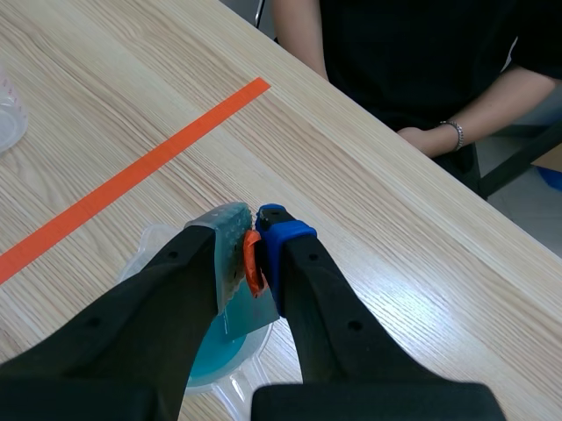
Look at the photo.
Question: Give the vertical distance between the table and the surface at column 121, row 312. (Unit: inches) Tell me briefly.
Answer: Measured up from the table, the surface at column 121, row 312 is at 8.8 inches.

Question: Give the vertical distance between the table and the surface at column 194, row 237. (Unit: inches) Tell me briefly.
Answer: Relative to the table, the height of the surface at column 194, row 237 is 8.0 inches.

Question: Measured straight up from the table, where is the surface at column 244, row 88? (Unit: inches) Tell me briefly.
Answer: Measured up from the table, the surface at column 244, row 88 is at 0.0 inches.

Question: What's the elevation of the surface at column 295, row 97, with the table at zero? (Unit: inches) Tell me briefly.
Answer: Measured up from the table, the surface at column 295, row 97 is at 0.0 inches.

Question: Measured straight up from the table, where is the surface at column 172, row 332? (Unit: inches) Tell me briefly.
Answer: The surface at column 172, row 332 is 8.2 inches above the table.

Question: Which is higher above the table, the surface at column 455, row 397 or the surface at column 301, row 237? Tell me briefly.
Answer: The one that's higher is the surface at column 455, row 397.

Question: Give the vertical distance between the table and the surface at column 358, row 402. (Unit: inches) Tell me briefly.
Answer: Measured up from the table, the surface at column 358, row 402 is at 9.9 inches.

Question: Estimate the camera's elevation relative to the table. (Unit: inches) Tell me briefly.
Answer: The camera is 11.7 inches above the table.

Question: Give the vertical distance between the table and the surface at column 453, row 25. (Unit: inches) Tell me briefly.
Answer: Relative to the table, the height of the surface at column 453, row 25 is 1.2 inches.

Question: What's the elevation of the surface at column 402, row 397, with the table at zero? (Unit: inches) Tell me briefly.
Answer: The surface at column 402, row 397 is 9.9 inches above the table.

